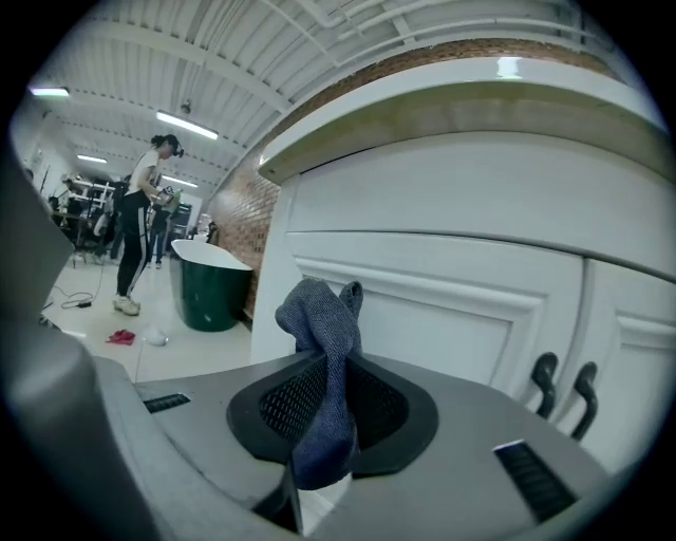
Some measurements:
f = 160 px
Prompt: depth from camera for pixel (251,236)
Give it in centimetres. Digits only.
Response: 149.2

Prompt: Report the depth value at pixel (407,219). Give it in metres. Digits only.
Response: 0.120

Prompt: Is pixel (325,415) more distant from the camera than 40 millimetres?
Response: yes

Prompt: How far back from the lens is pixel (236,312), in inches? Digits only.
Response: 48.0

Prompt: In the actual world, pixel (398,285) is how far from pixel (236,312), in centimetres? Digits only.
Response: 148.0

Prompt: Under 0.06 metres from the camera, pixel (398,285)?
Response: no

